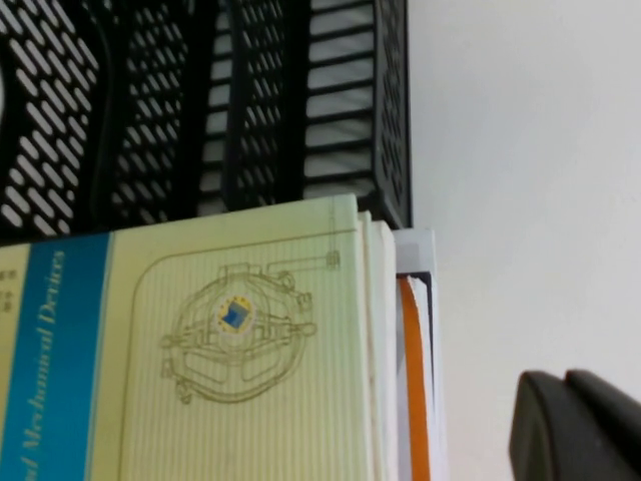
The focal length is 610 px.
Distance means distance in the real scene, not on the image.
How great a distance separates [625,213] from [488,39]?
174mm

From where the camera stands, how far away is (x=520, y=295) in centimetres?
41.1

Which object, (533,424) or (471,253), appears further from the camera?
(471,253)

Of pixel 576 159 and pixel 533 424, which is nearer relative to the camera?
pixel 533 424

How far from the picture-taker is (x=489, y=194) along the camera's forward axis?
438 millimetres

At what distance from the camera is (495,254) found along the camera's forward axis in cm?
42.4

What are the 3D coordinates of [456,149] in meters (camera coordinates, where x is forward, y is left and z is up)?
(0.458, -0.104, 0.078)

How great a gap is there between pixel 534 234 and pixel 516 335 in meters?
0.070

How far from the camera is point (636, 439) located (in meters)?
0.090

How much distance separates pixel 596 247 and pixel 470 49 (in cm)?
18.6

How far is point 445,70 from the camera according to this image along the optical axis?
48.3 centimetres

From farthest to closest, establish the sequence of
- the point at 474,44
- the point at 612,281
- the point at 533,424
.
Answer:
the point at 474,44
the point at 612,281
the point at 533,424

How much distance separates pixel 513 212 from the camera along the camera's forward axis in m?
0.428

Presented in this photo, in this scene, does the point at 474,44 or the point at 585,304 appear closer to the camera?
the point at 585,304

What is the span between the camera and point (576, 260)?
405mm

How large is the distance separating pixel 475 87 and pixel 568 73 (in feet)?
0.216

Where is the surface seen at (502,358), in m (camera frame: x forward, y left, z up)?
(0.403, -0.122, -0.069)

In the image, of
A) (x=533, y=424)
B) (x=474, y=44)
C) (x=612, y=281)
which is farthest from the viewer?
(x=474, y=44)

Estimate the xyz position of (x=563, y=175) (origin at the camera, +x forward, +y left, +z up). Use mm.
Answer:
(424, -170, 54)

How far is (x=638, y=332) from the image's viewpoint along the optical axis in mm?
380

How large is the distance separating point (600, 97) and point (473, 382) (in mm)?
220

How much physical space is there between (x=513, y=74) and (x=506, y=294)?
0.170 meters

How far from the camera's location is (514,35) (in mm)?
471
